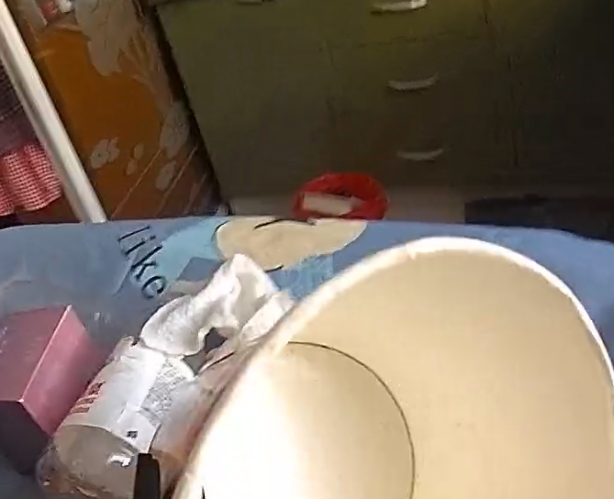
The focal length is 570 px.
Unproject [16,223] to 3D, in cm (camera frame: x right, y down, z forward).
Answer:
(-71.3, -8.1, 127.8)

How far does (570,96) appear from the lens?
1408 millimetres

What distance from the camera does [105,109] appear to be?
1.222 meters

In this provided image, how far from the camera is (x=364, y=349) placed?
0.548ft

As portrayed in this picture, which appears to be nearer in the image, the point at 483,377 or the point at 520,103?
the point at 483,377

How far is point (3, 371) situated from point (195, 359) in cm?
11.4

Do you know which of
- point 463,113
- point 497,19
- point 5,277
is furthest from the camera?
point 463,113

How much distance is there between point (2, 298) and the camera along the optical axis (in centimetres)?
46.9

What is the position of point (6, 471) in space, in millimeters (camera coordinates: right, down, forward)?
(-196, 146, 316)

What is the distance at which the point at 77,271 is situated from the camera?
470 mm

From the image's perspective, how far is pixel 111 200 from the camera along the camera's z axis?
1.229 meters

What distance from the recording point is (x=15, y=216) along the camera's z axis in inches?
49.81

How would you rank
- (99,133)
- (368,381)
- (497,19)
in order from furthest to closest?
(497,19) > (99,133) > (368,381)

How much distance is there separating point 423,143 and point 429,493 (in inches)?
58.67

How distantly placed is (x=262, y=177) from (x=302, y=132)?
207 millimetres

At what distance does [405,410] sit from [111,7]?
137.7 centimetres

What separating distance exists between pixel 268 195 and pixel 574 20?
107.6cm

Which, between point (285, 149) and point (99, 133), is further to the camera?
point (285, 149)

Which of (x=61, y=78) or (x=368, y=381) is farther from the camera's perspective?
(x=61, y=78)

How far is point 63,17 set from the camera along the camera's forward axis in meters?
1.092

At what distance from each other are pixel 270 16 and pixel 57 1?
56.0cm

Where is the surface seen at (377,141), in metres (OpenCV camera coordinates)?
(0.210, -0.309, 1.607)

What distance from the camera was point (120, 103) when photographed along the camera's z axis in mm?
1290
